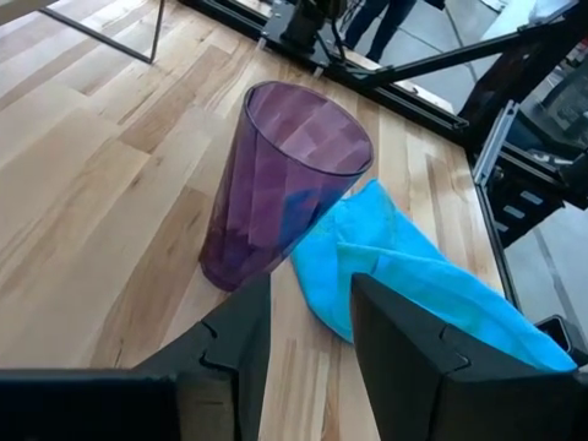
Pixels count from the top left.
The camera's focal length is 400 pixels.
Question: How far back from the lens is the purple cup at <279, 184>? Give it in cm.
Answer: 23.9 centimetres

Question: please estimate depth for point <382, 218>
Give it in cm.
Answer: 47.0 centimetres

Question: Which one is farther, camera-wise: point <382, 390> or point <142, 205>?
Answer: Point <142, 205>

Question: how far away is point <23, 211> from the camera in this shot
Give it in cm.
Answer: 30.1 centimetres

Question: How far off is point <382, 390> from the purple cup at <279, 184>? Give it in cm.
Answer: 16.9 centimetres

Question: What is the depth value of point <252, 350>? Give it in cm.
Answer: 7.1 centimetres

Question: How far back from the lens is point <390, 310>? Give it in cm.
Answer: 8.1 centimetres

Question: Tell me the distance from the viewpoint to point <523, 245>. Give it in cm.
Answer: 245.4 centimetres

